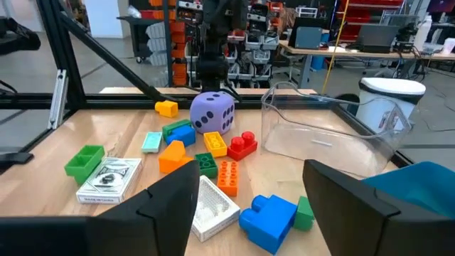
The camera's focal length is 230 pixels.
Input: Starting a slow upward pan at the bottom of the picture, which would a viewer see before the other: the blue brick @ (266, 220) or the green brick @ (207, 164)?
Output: the blue brick
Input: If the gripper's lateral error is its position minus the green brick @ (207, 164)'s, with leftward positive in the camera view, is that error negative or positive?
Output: negative
